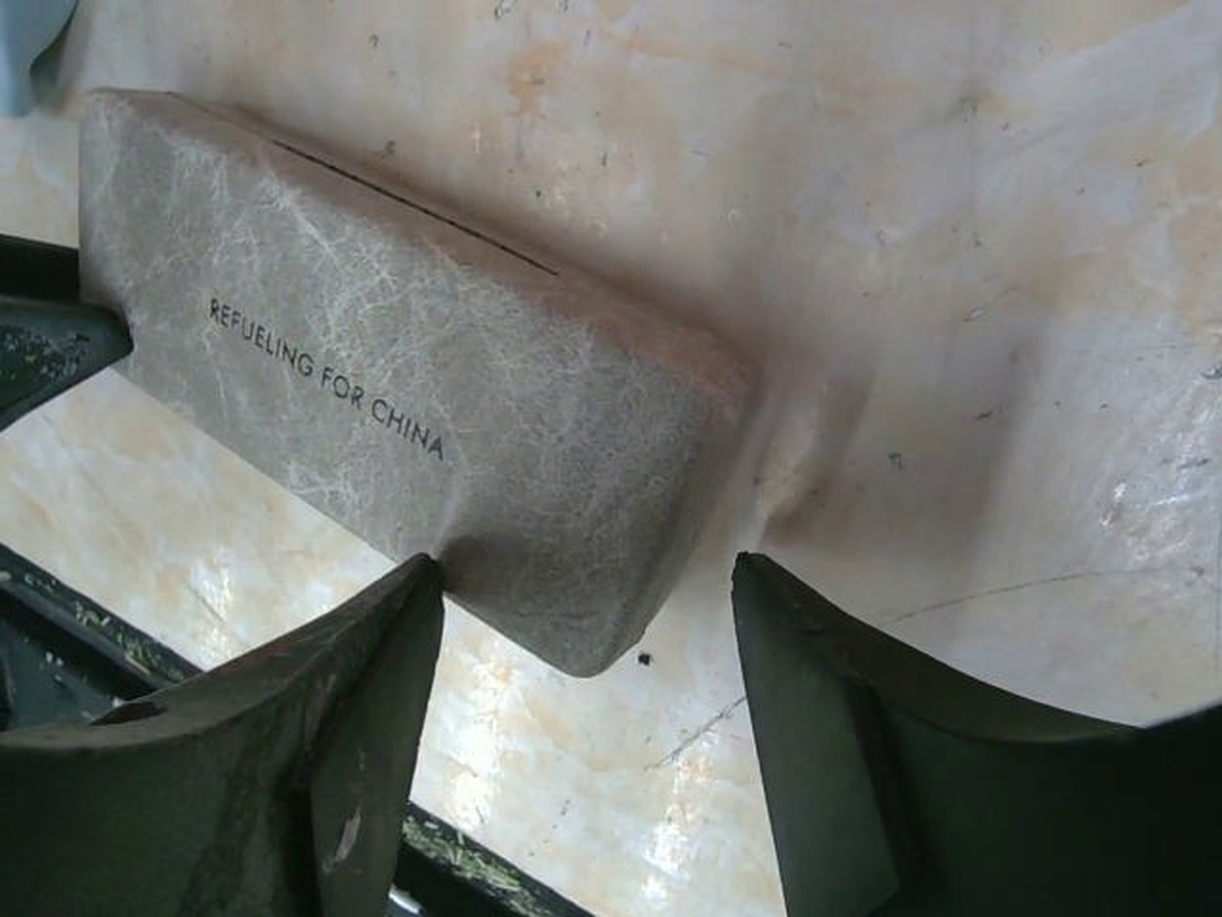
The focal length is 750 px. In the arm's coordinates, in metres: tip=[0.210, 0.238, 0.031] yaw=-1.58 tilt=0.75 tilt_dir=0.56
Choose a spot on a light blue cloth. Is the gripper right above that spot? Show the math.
Light blue cloth: at (31, 39)
Spot straight below the gripper: (592, 566)
Offset right in the image ≈ -0.171 m
Offset up in the image ≈ 0.114 m
Image right, in the arm's axes = (cos(yaw), sin(yaw)) = (cos(-1.58), sin(-1.58)) = (-0.009, -1.000)
Image up, in the arm's axes = (-sin(yaw), cos(yaw)) = (1.000, -0.009)
Move = offset right · image right + offset up · image up = -0.171 · (-0.009, -1.000) + 0.114 · (1.000, -0.009) = (0.116, 0.170) m
Goal = tip + move = (0.210, 0.238) + (0.116, 0.170) = (0.326, 0.408) m
Length of the move = √(0.116² + 0.170²) = 0.206 m
Lined up (within 0.02 m)? 0.206 ≥ 0.02, so no
